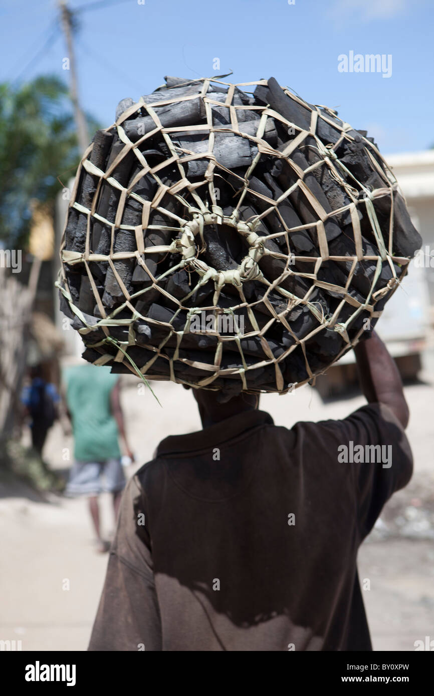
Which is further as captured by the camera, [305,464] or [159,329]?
[305,464]

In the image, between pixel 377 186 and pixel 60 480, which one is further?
pixel 60 480

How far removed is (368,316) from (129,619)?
98cm

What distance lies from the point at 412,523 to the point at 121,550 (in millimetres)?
4556

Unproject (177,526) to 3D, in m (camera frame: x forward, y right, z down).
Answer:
(1.51, -0.10, 0.45)

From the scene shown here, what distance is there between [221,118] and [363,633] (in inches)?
55.5

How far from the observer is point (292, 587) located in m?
1.52

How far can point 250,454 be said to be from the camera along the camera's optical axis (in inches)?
59.4

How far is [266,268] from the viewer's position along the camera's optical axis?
1.24m

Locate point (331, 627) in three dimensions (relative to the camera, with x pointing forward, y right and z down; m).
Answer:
(1.58, 0.30, 0.74)

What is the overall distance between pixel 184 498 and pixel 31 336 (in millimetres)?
9145

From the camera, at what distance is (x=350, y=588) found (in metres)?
1.62

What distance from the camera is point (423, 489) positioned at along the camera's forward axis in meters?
5.99

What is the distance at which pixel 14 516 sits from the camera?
19.7ft

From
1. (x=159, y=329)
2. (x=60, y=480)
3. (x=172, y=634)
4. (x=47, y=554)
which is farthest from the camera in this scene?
(x=60, y=480)

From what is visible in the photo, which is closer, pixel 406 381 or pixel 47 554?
pixel 47 554

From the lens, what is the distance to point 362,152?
1.30m

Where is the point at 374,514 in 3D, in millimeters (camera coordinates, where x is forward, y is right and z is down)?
(1644, 435, 461)

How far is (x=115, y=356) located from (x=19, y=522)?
525 centimetres

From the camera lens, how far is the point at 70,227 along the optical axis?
1.32m

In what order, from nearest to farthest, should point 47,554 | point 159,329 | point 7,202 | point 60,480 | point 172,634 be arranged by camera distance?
point 159,329 → point 172,634 → point 47,554 → point 60,480 → point 7,202

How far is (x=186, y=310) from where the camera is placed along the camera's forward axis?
1.25 metres

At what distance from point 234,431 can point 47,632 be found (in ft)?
10.4
